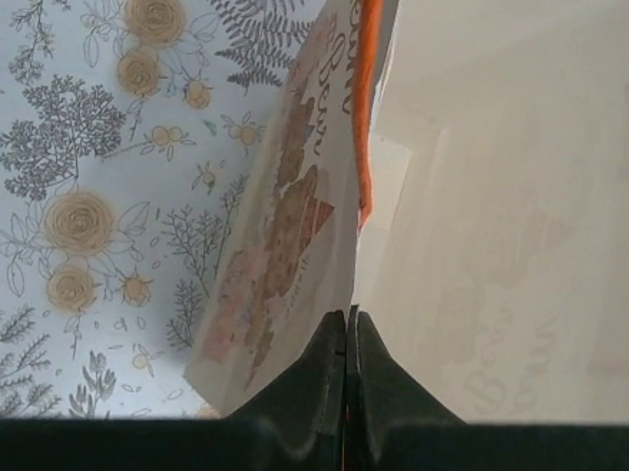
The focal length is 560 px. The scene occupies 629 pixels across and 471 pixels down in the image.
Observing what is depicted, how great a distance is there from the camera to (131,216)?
1.242ft

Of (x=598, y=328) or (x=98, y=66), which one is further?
(x=98, y=66)

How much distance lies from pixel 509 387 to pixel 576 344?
37 mm

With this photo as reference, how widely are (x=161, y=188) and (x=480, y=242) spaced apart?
0.710 feet

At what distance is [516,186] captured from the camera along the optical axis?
0.272m

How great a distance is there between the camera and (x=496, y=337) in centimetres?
25.2

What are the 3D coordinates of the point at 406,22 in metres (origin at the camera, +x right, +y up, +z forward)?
(0.043, 0.100, 0.264)

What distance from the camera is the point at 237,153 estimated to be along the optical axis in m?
0.409

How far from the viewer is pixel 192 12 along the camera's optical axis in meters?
0.397

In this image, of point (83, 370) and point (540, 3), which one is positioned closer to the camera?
point (540, 3)

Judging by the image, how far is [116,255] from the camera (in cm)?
37.4

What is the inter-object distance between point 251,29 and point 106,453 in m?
0.415

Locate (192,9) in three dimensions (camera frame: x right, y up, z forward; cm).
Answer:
(-8.3, 15.6, 39.7)

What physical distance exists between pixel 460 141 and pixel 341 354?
0.757 feet

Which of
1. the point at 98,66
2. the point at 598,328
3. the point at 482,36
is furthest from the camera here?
the point at 98,66

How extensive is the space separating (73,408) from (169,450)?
1.221 feet

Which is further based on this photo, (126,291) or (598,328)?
(126,291)

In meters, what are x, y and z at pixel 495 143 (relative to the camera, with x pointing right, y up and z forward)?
(0.094, 0.048, 0.289)

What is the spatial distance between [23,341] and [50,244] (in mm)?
61

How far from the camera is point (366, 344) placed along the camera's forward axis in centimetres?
11.6

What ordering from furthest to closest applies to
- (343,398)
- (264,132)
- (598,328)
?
(264,132)
(598,328)
(343,398)

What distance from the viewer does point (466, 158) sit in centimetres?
30.8

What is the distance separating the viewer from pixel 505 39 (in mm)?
252
